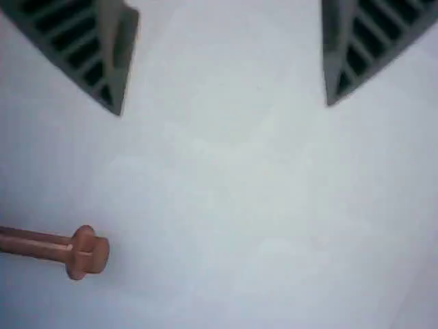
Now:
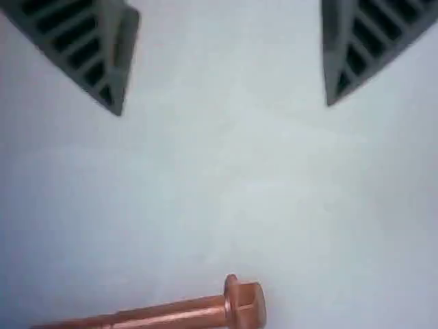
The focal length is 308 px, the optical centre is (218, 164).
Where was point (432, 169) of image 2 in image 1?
out of view
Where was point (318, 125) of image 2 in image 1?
[381, 180]
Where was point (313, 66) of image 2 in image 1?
[391, 132]
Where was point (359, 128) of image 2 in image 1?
[412, 195]
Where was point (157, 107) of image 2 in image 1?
[256, 119]
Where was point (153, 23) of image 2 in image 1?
[277, 52]
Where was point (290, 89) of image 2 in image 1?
[368, 143]
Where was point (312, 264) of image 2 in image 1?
[339, 289]
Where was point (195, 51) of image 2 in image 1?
[302, 86]
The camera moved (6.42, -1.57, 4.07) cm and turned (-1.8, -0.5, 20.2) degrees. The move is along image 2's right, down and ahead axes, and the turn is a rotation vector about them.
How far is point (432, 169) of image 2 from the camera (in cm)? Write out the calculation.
Match in image 1: out of view, so can't triangulate
Estimated depth ≈ 22.2 cm
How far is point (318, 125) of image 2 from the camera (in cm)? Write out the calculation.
Match in image 1: (381, 180)
Lens distortion: small
Without the rotation = (381, 180) rotated by (1.8, 0.5, -20.2) degrees = (378, 112)
Shift in x = 378 - 318 = 60 px
Pixels from centre = 378 - 218 = 160 px
Depth = (focal length · move right - pixels from centre · move ahead) / shift = (308 · 6.42 - 160 · 4.07) / 60 = (1977.36 - 651.2) / 60 = 1326.16 / 60 = 22.1 cm
